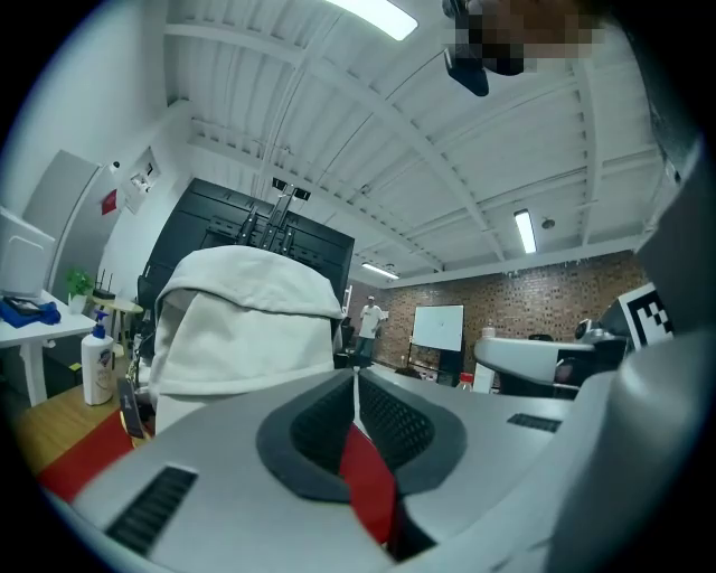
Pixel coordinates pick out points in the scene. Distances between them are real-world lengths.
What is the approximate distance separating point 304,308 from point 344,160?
2.416 m

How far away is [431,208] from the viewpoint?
8.691 ft

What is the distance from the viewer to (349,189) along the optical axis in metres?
2.550

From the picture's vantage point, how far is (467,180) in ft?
6.293

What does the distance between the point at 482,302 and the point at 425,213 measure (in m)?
2.673

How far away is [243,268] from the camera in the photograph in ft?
0.894

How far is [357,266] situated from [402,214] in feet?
7.998

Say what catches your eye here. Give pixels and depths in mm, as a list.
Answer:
- backpack [239, 325]: 229 mm

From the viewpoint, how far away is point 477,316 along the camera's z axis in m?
3.631

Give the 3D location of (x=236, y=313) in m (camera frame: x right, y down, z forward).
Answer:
(-0.195, 0.048, 0.234)

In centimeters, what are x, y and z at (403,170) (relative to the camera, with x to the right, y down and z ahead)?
(60.8, -154.7, 201.9)

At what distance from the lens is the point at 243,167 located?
1943 mm

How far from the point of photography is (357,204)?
287.7 cm

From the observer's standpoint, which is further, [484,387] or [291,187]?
[484,387]

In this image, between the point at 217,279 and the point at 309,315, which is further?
the point at 309,315

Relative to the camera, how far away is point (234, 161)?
1784mm

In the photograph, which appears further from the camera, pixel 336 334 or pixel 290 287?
pixel 336 334

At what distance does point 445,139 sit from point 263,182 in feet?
9.322
